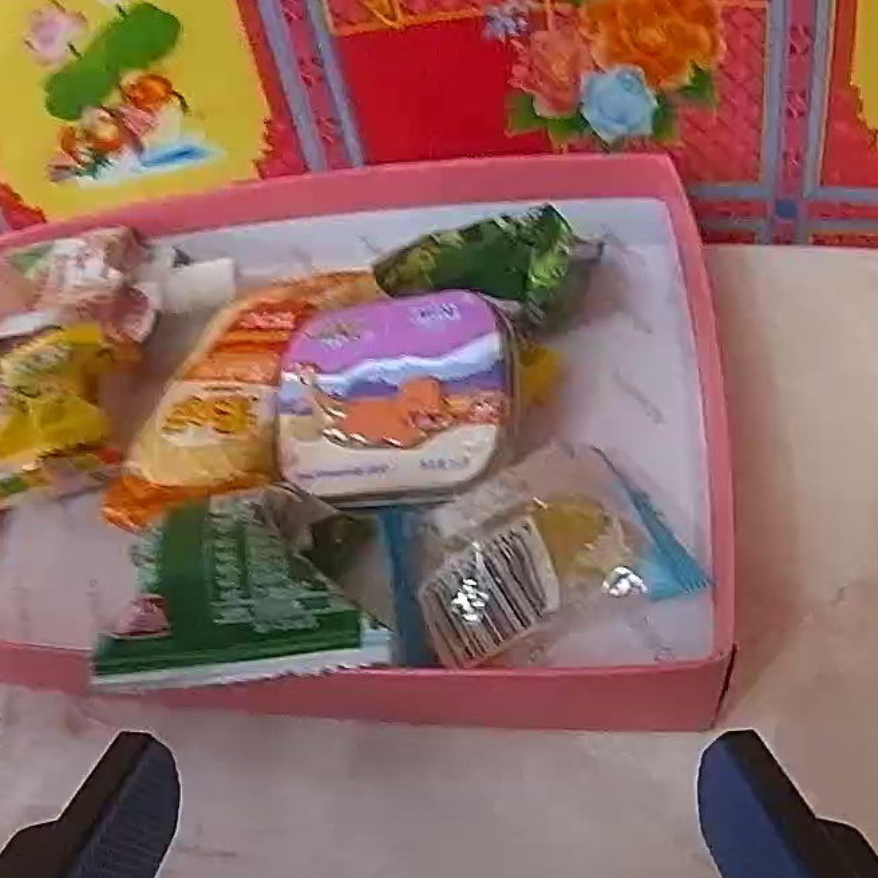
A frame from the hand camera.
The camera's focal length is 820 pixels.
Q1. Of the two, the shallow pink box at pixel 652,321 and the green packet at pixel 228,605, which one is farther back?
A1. The shallow pink box, I'd say.

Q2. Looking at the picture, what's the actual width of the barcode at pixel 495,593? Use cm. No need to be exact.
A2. The barcode at pixel 495,593: about 3 cm.

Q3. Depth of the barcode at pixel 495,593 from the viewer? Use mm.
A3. That's 165 mm.

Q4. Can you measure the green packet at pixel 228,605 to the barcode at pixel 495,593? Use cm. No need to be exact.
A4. Just about 5 cm.

